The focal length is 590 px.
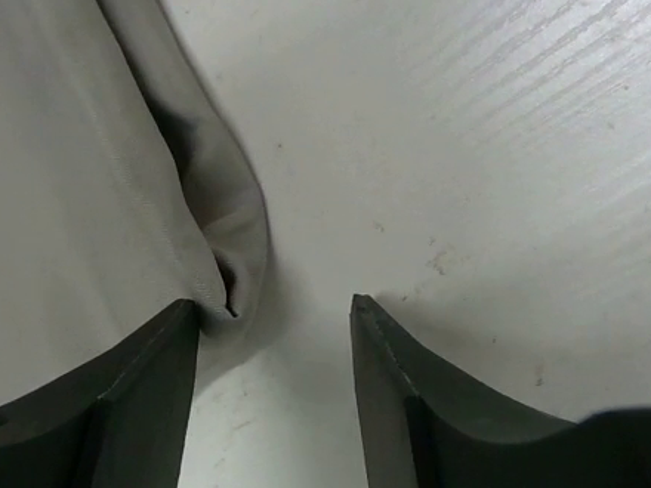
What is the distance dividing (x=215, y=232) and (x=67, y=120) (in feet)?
0.21

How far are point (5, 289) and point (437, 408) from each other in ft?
0.67

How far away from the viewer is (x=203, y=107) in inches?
6.45

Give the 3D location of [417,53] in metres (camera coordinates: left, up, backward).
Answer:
(-0.022, 0.045, -0.138)

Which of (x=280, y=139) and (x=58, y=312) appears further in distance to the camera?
(x=58, y=312)

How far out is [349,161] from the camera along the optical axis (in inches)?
5.93

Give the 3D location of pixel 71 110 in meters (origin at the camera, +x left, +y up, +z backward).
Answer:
(0.080, 0.042, -0.179)

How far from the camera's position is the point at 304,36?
0.496 feet

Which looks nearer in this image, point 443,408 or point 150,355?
point 443,408

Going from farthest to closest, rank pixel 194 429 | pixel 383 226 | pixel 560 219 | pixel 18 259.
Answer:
pixel 18 259 > pixel 194 429 > pixel 383 226 > pixel 560 219

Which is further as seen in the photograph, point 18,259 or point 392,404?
point 18,259

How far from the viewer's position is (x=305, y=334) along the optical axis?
0.17 metres

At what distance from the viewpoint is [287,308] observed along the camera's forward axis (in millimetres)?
167

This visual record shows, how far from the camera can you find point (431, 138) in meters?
0.14

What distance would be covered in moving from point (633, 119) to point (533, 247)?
1.30 inches

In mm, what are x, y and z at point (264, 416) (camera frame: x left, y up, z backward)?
(19, -52, -178)

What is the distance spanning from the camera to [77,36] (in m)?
0.17

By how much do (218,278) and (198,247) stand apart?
0.034 feet

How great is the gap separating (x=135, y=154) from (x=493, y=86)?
9.9cm

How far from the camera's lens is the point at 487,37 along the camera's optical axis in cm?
13.0

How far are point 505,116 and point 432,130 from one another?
0.02 meters

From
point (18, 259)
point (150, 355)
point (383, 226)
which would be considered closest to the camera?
point (150, 355)

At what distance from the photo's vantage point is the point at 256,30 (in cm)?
15.7
